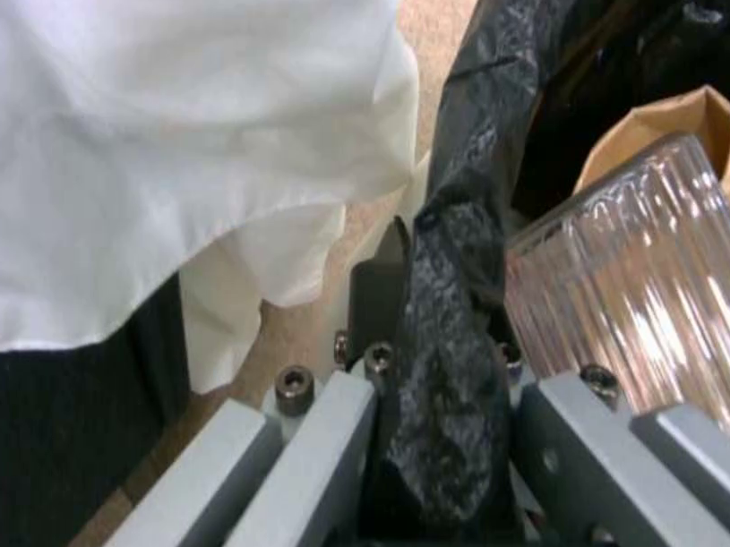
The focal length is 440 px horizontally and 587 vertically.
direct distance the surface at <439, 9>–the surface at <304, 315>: 52.1 cm
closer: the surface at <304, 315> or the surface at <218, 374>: The surface at <218, 374>
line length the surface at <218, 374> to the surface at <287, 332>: 9.7 cm
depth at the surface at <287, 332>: 47.4 cm
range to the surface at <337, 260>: 50.1 cm
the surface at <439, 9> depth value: 76.7 cm
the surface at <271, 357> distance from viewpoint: 46.0 cm
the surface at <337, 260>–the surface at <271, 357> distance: 10.8 cm
